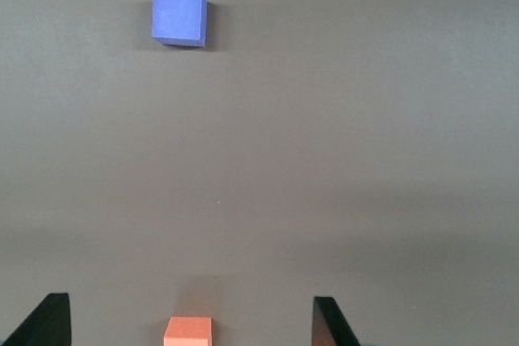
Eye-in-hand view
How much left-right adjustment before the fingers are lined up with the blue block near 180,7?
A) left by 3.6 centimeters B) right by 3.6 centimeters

A

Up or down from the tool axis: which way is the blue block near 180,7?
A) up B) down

A

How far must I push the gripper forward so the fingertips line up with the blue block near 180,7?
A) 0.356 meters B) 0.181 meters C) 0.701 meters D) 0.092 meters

A

